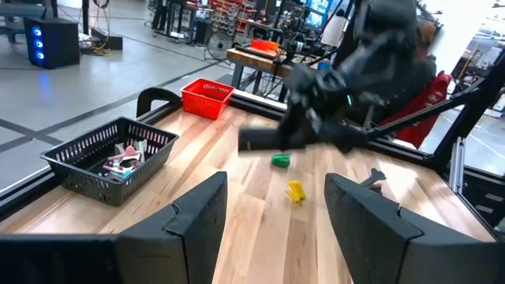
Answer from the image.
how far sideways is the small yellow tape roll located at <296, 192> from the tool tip right: 6.2 cm
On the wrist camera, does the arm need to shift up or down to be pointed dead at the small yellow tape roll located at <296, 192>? down
